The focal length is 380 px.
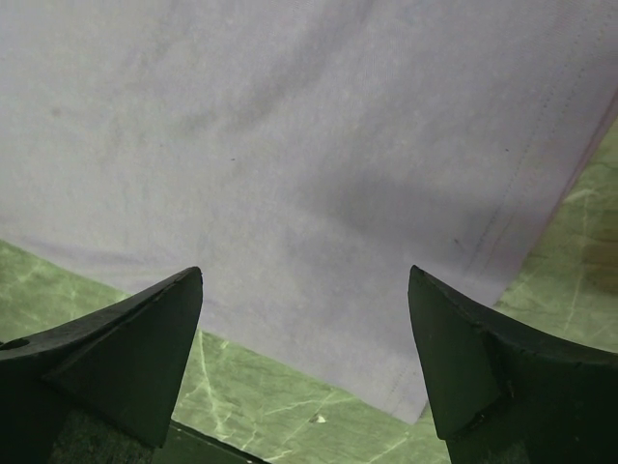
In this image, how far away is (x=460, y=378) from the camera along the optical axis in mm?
94

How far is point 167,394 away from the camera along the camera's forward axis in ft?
0.379

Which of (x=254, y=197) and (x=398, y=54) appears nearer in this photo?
(x=398, y=54)

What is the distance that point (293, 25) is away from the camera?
0.159 metres

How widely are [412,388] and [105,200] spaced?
21.8cm

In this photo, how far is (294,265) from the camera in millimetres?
210

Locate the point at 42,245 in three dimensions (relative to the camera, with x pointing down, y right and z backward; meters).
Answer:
(0.011, -0.199, -0.273)

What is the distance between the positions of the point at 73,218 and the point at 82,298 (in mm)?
69

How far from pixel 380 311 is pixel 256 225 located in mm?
82

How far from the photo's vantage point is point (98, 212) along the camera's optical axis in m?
0.241

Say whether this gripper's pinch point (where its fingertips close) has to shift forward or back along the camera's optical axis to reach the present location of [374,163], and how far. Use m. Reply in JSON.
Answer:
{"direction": "forward", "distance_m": 0.023}

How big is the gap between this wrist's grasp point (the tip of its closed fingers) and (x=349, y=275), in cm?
5.8

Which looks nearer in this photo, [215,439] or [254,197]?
[254,197]

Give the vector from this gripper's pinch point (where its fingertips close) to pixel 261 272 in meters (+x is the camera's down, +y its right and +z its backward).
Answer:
(0.006, -0.027, -0.070)

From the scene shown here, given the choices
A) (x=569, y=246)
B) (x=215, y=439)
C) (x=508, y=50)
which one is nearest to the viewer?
(x=508, y=50)

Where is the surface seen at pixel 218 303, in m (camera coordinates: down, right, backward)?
(0.046, -0.062, -0.241)

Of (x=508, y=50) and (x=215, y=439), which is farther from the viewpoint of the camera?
(x=215, y=439)

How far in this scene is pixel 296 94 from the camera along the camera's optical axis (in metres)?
0.171

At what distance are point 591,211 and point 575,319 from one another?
0.175ft

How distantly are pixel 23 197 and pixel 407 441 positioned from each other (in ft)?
0.995

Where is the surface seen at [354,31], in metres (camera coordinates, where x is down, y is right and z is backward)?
(-0.080, 0.015, -0.153)

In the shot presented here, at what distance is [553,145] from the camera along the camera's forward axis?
0.483ft

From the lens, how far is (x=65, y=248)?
26.7 cm

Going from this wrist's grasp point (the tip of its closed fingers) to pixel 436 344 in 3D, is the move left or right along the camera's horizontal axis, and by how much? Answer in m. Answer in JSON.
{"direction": "right", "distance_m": 0.041}

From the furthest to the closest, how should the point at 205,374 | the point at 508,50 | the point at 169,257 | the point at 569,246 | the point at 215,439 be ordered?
the point at 215,439, the point at 205,374, the point at 169,257, the point at 569,246, the point at 508,50

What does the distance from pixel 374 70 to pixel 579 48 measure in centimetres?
7.3

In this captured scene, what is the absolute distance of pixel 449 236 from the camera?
0.176 m
